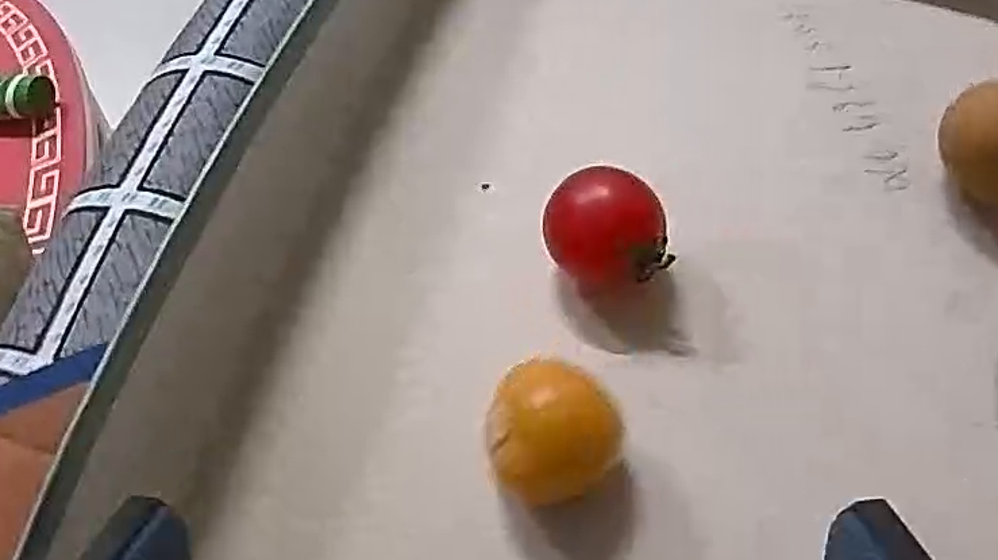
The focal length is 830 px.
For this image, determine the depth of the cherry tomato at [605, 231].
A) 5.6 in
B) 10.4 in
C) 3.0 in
A) 5.6 in
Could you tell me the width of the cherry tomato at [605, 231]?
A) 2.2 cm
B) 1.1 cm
A) 2.2 cm
